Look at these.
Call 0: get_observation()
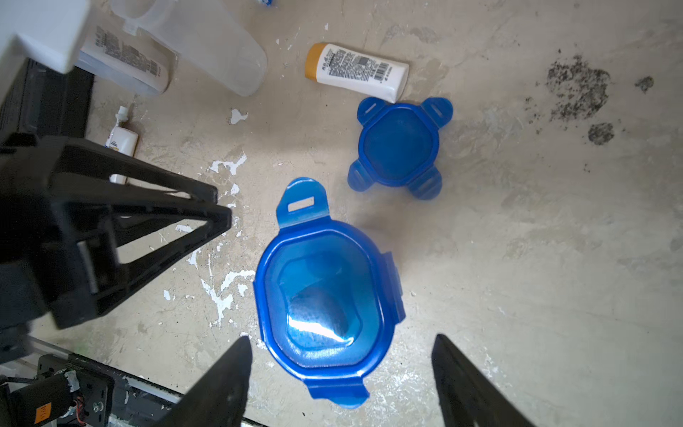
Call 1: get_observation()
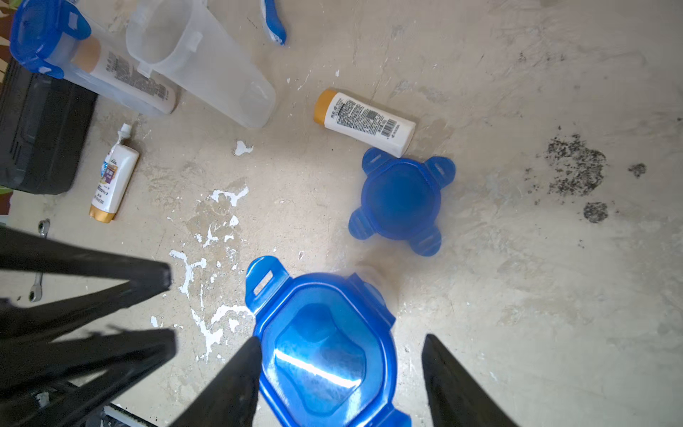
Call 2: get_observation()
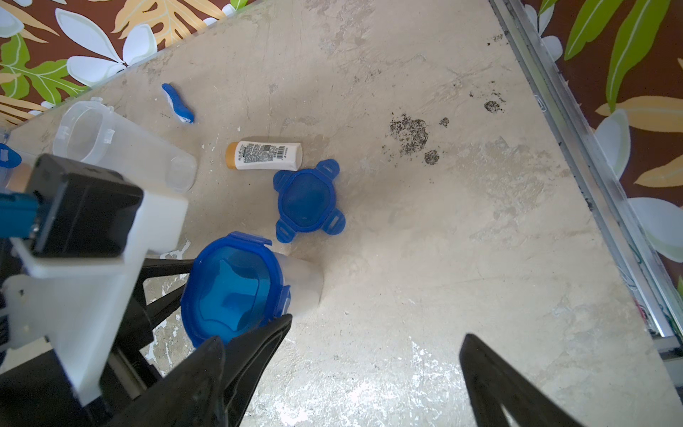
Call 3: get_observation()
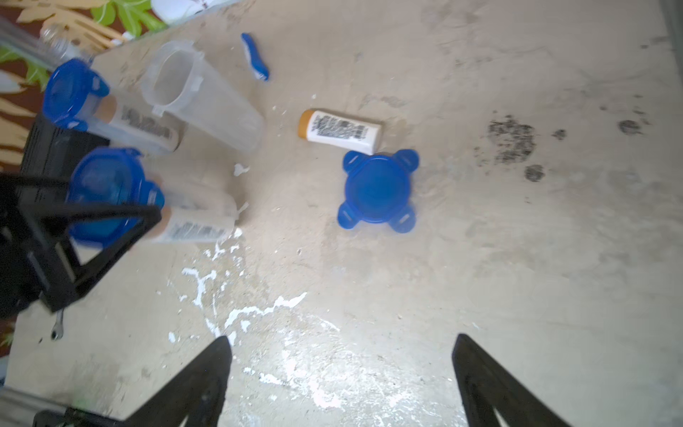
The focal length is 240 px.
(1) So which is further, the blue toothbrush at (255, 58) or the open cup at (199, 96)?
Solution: the blue toothbrush
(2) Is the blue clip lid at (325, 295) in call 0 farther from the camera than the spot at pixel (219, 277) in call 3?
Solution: no
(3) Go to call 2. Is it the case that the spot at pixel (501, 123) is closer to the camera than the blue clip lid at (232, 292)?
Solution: no
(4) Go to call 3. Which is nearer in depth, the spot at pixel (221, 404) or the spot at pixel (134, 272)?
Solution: the spot at pixel (221, 404)
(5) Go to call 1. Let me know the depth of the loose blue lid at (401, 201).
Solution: approx. 0.267 m
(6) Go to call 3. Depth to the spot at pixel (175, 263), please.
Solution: approx. 0.408 m
